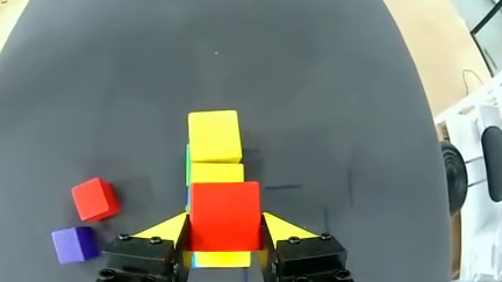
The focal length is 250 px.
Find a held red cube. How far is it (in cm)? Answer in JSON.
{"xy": [224, 215], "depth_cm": 10.0}
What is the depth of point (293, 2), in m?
0.321
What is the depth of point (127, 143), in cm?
22.5
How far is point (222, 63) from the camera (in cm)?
26.9
